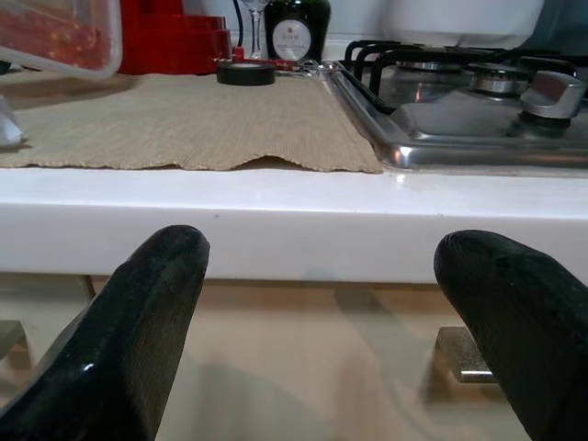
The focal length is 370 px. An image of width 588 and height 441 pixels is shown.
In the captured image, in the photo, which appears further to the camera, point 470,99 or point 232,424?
point 470,99

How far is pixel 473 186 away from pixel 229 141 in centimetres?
13.3

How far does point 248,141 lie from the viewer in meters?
0.218

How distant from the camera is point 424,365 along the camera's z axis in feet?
0.688

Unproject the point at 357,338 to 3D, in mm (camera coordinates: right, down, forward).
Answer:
(36, 66, 201)

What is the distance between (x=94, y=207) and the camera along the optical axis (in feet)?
0.498

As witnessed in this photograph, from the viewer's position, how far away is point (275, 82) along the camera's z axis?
17.18 inches

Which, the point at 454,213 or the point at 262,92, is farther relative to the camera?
the point at 262,92

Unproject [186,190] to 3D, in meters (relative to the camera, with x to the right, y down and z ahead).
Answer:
(-0.046, -0.011, 0.162)

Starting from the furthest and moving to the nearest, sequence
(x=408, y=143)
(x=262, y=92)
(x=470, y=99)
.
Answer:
(x=262, y=92) → (x=470, y=99) → (x=408, y=143)

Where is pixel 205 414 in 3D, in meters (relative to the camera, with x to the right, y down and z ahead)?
(-0.055, 0.125, 0.235)

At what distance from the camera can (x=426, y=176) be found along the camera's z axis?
18.1 centimetres

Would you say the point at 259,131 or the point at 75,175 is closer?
the point at 75,175

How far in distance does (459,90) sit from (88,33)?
13.03 inches

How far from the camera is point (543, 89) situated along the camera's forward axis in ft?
0.702

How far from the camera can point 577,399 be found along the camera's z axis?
59 mm

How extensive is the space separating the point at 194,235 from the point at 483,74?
33.6 cm

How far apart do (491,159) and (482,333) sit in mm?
136

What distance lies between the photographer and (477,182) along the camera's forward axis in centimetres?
17.8

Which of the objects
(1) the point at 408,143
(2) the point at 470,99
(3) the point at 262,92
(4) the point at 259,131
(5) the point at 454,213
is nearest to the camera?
(5) the point at 454,213

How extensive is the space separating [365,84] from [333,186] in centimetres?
25.7

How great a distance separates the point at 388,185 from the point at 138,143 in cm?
13.8

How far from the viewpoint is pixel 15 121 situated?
0.198 meters
